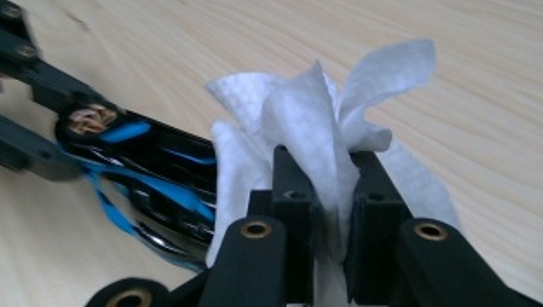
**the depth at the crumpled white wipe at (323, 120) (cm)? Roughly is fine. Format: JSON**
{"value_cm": 9}

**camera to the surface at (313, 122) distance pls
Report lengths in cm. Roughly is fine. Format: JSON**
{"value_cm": 9}

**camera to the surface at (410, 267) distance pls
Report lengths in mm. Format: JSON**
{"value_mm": 62}

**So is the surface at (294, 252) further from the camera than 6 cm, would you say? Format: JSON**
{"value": true}

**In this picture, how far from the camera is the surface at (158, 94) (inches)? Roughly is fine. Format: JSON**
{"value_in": 10}

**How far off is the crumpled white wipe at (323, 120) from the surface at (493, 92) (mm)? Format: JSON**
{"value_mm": 193}

